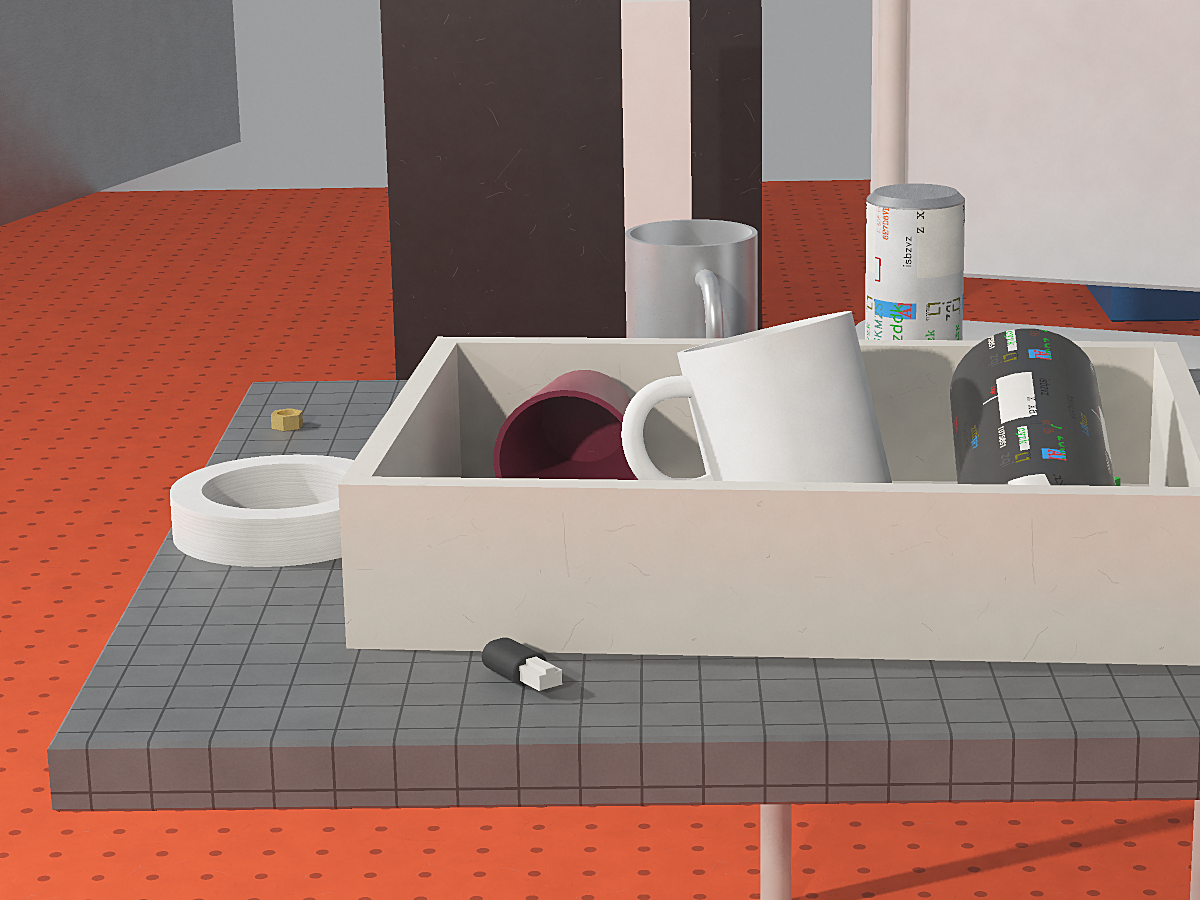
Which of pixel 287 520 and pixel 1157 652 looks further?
pixel 287 520

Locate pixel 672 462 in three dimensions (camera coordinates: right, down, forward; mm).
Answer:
(38, 7, 1361)

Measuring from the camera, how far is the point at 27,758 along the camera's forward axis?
2726 millimetres

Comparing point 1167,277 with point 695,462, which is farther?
point 1167,277

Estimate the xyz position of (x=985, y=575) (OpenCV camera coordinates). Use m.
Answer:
(0.162, 0.053, 1.101)

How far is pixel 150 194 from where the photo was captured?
5721 mm

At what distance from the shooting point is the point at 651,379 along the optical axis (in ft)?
4.43

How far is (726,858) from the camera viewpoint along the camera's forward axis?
246.4 cm

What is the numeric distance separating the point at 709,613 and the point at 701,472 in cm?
24.9

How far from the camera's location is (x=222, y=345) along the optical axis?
14.458ft

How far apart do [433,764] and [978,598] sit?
0.24 metres

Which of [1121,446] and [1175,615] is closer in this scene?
[1175,615]

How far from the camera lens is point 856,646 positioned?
1116mm

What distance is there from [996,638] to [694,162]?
2947mm

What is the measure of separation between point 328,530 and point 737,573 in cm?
23.5

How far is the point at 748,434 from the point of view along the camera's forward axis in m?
1.18

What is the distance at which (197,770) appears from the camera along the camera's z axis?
3.430ft
